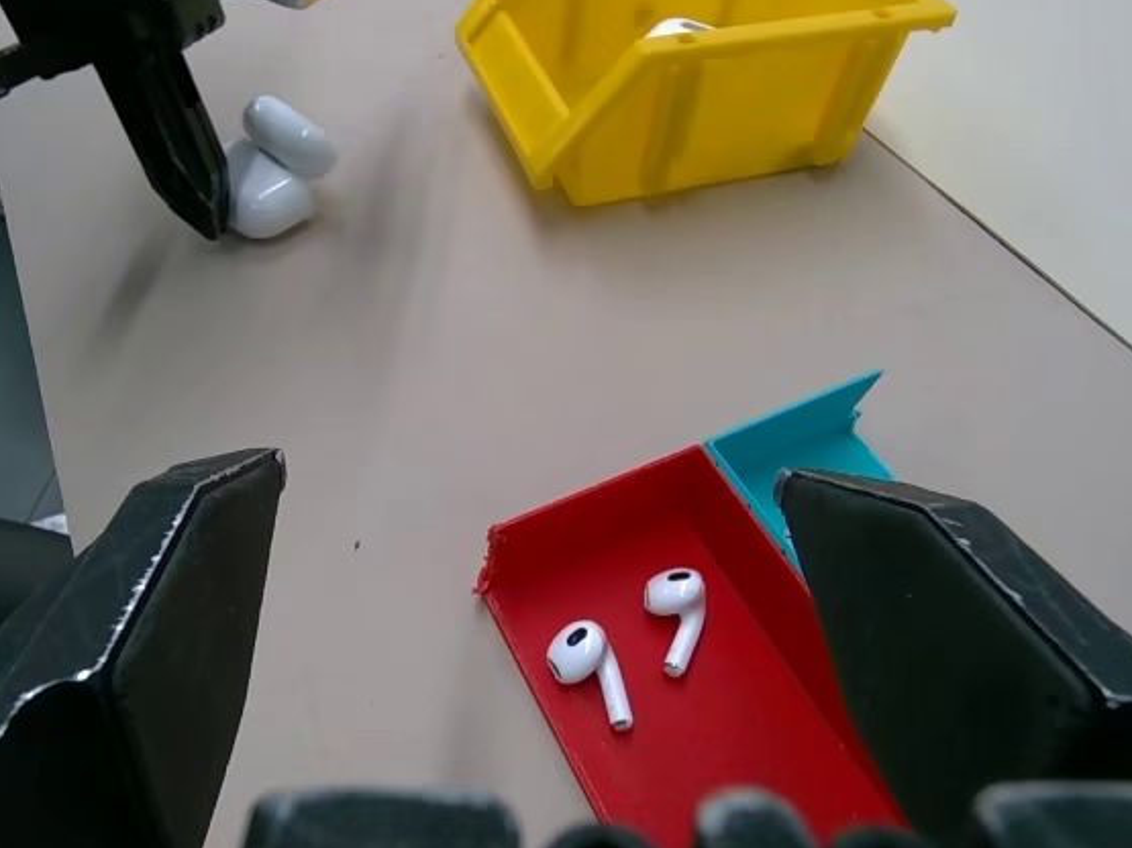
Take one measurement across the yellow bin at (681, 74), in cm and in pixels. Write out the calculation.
True size ≈ 17.1 cm
Edge pixels: (476, 74), (888, 74)
Size in pixels = 888 − 476 = 412 px
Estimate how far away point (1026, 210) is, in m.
0.35
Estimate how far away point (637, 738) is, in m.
0.21
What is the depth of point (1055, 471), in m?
0.27
